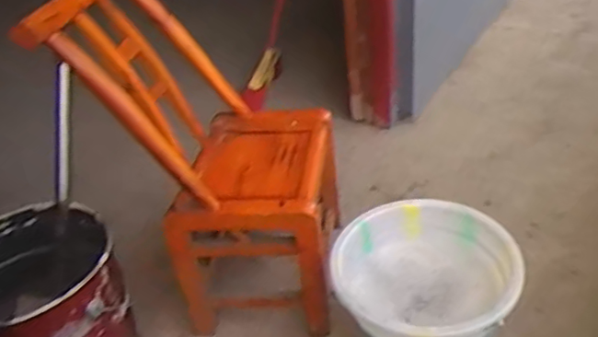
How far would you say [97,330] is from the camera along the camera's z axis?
94.2 cm

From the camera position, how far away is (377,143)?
175.1cm

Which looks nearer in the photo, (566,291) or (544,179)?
(566,291)

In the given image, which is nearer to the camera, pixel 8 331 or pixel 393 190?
pixel 8 331

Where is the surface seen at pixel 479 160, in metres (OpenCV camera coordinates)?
(0.545, -0.024, 1.652)

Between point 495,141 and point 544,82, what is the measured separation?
409 mm

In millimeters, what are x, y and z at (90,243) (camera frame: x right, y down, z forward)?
(-368, 133, 1069)

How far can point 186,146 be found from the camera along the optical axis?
1214mm

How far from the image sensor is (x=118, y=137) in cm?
142.5

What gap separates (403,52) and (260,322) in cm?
91.8

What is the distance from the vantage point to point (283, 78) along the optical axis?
7.805 feet

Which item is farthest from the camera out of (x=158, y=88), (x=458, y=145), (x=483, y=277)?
(x=458, y=145)

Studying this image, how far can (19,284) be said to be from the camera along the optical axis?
107.6 centimetres

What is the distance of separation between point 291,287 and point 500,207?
602mm

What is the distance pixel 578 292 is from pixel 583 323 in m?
0.103

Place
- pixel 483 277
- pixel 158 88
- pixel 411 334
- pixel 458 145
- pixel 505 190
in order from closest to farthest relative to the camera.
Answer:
pixel 411 334 → pixel 483 277 → pixel 158 88 → pixel 505 190 → pixel 458 145

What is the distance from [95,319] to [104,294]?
4.0 centimetres

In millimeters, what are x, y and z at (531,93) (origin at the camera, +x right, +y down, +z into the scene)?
(797, -258, 1858)

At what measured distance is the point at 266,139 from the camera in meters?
1.227

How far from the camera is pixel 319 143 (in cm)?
120.9

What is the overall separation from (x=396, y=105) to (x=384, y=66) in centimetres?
14.7

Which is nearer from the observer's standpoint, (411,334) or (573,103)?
(411,334)

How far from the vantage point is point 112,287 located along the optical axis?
936mm
